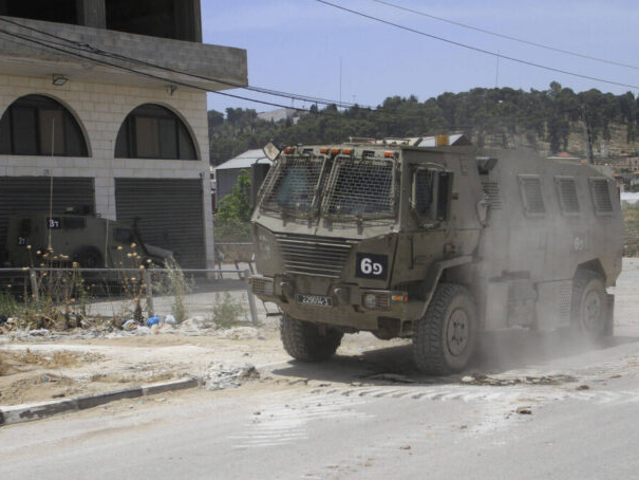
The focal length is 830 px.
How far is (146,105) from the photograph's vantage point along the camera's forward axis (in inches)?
999

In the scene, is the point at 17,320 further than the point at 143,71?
No

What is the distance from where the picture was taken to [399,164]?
29.9 ft

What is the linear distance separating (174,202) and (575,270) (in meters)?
16.5

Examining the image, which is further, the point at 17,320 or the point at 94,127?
the point at 94,127

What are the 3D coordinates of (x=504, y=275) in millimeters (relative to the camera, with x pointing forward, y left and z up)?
(10610, -2361, -452)

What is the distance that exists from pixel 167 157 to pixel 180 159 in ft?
1.71

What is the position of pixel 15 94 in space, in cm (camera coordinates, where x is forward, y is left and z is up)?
(2199, 804, 384)

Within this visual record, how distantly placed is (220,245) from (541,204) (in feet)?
86.8

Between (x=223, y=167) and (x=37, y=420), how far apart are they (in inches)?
2771

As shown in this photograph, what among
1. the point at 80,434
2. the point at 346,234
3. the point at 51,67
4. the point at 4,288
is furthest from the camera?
the point at 51,67

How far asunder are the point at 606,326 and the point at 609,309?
26 cm

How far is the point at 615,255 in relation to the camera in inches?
507

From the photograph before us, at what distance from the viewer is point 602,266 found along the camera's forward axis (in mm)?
12557

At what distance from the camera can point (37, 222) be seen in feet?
68.1

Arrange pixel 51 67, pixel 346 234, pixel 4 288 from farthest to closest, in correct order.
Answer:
pixel 51 67
pixel 4 288
pixel 346 234

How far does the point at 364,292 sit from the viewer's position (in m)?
8.99

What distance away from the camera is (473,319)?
9.88 metres

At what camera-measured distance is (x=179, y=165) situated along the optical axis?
26.2 m

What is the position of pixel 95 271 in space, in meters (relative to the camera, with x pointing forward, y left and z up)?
(14.45, 3.89, -0.54)

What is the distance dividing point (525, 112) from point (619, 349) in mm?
11750

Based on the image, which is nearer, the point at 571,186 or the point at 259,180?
the point at 259,180

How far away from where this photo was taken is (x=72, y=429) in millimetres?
7525
